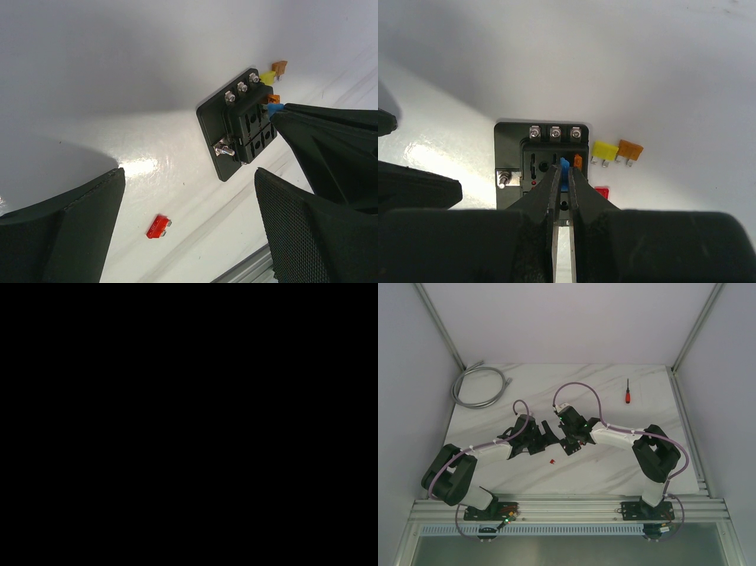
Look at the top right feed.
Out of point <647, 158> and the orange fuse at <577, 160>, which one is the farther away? I'd go with point <647, 158>.
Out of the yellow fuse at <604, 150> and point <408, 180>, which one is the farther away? I'd go with the yellow fuse at <604, 150>.
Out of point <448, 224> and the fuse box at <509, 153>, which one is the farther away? I'd go with the fuse box at <509, 153>.
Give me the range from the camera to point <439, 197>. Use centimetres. The depth is 11.2 centimetres.
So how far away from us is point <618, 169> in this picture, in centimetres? Maybe 18.8 centimetres.
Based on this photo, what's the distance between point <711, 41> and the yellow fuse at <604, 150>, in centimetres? About 11.3 centimetres, straight-line.
